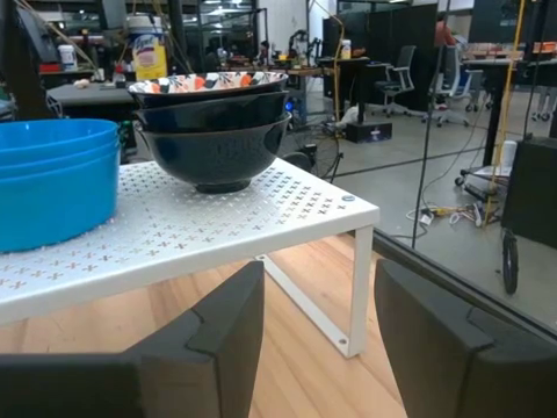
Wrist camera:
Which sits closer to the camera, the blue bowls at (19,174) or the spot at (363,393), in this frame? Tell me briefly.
The blue bowls at (19,174) is nearer the lens.

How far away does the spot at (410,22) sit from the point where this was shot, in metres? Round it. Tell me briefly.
Looks like 3.7 m.

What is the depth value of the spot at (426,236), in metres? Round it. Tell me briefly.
Looks like 2.1 m.

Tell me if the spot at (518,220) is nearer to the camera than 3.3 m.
Yes.

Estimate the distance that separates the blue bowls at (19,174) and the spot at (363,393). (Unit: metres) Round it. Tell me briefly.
It comes to 0.3 m.

